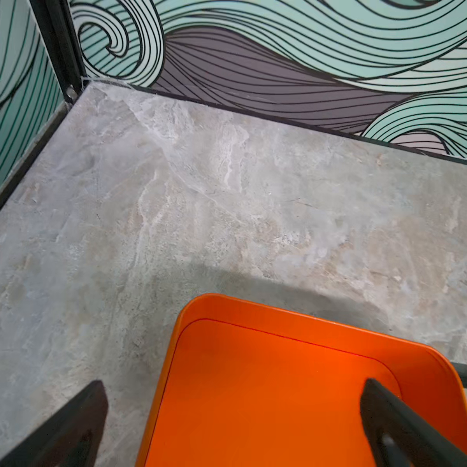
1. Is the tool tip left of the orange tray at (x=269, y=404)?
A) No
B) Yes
B)
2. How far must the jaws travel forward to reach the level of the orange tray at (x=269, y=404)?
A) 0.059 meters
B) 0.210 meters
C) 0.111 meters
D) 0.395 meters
A)
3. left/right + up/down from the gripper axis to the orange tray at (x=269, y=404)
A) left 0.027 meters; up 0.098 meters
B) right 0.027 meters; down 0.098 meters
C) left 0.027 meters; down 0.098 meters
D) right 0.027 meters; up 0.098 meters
B)
